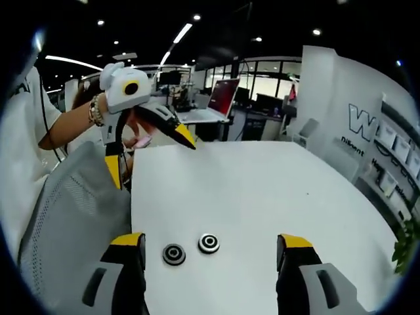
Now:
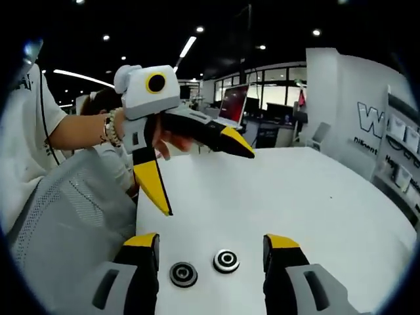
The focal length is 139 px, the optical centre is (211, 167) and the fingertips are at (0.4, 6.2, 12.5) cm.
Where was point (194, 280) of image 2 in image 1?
[183, 259]
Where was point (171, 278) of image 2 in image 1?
[164, 257]
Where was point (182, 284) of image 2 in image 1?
[173, 262]
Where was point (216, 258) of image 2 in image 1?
[201, 240]
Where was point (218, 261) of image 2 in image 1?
[202, 243]
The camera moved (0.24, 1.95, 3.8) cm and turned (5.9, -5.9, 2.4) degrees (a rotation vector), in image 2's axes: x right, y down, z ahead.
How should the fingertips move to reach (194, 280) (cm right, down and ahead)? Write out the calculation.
Same point in image 1: (183, 259)
Lens distortion: too large to triangulate
Depth by eye: about 15.4 cm
Right of the camera: about -2.5 cm
Down from the camera: about 16.6 cm
From the fingertips = (right, down, depth) - fingertips = (-2.5, 16.6, 15.4) - (0.4, 6.2, 12.5) = (-2.9, 10.4, 2.9) cm
Is that point where the fingertips would close? no
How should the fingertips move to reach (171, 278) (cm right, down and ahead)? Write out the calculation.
Same point in image 1: (164, 257)
Lens distortion: noticeable, but triangulation still works here
Corrected for the turn = (164, 257) rotated by (-5.9, 5.9, -2.4) degrees = (181, 278)
Shift in x = 181 - 171 = 10 px
Pixels from centre = 181 - 211 = -30 px
Depth = (focal length * move right - pixels from centre * move ahead) / shift = (139 * 0.24 - (-30) * 3.8) / 10 = (33.36 - (-114)) / 10 = 147.36 / 10 = 14.7 cm
Right of the camera: about -5.8 cm
Down from the camera: about 15.9 cm
From the fingertips = (right, down, depth) - fingertips = (-5.8, 15.9, 14.7) - (0.4, 6.2, 12.5) = (-6.2, 9.7, 2.2) cm
Is that point where the fingertips would close? no
